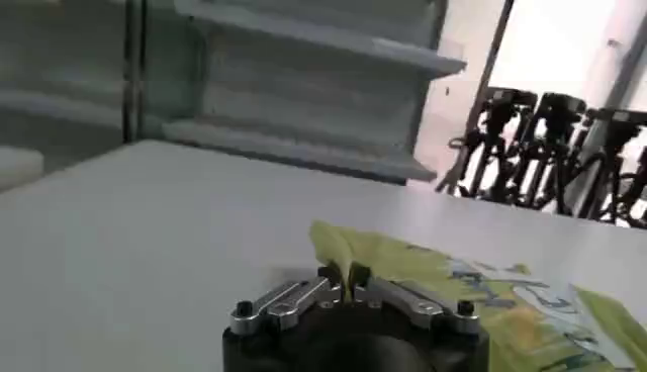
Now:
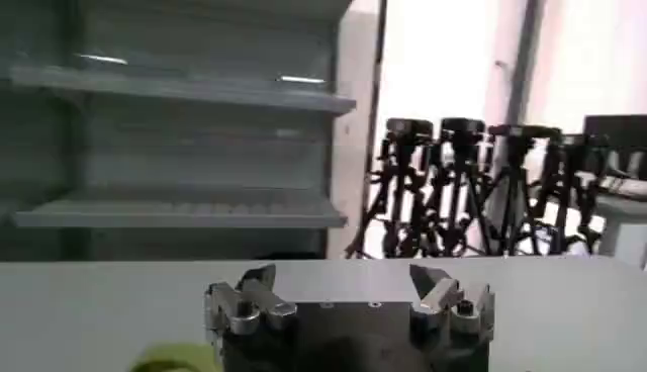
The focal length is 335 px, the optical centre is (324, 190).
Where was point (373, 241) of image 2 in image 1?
hidden
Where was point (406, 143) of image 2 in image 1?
[503, 112]
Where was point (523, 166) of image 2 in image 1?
[619, 154]
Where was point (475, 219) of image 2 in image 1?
[553, 200]
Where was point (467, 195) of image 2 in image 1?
[550, 175]
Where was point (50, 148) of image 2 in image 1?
[184, 73]
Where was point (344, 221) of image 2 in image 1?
[430, 173]
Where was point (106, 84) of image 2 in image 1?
[248, 19]
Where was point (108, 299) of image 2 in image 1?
[296, 185]
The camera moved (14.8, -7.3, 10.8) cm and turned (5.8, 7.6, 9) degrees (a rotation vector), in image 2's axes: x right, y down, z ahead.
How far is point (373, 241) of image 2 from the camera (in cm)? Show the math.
Same point in image 1: hidden, so can't triangulate
Depth: about 146.1 cm
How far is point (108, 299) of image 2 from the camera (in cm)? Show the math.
Same point in image 1: (296, 185)
Lens distortion: small
With the camera's turn undone = (296, 185) rotated by (-5.8, -7.6, -9) degrees = (253, 227)
Shift in x = 253 - 108 = 145 px
Pixels from centre = 253 - 324 = -71 px
Depth = (focal length * move right - pixels from centre * move ahead) / shift = (335 * 14.8 - (-71) * 10.8) / 145 = (4958 - (-766.8)) / 145 = 5724.8 / 145 = 39.5 cm
